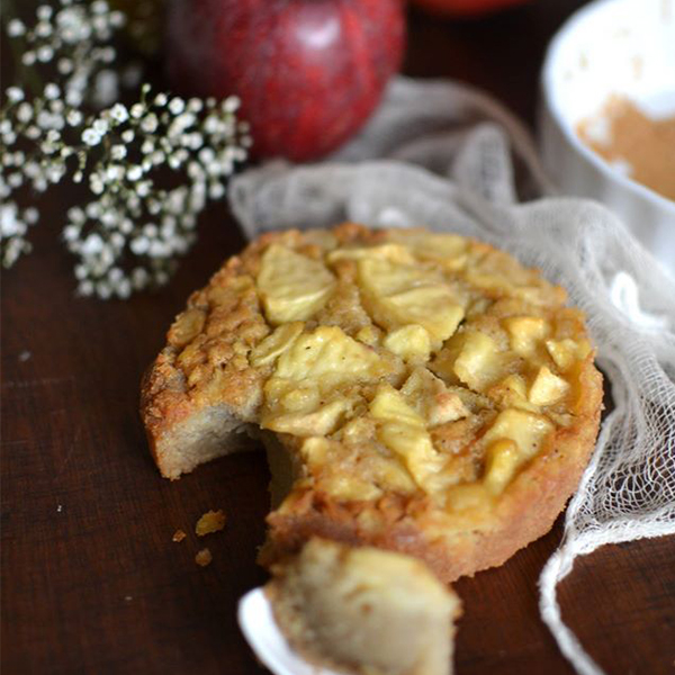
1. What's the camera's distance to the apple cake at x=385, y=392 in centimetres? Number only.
39.2
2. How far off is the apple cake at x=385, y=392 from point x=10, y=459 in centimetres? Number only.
10.0
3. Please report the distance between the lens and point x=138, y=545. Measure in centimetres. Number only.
39.3
